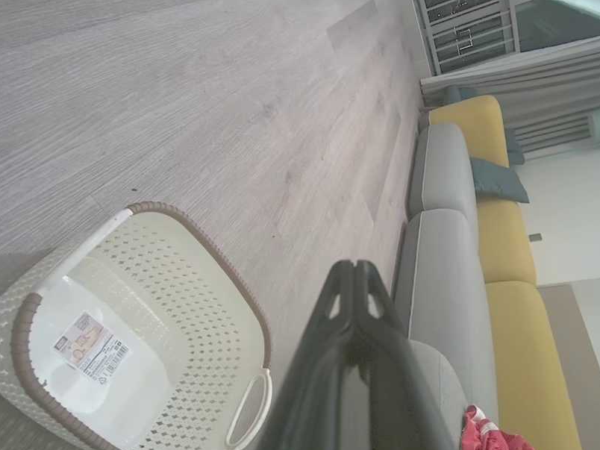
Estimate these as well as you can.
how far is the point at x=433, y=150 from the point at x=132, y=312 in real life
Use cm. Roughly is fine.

236 cm

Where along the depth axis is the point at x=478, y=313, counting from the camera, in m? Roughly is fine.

1.40 m

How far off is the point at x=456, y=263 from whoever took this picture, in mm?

1508 mm

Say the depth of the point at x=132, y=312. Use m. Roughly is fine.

0.54 m

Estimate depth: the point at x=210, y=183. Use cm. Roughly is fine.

74 cm

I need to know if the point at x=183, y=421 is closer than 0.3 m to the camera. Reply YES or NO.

NO

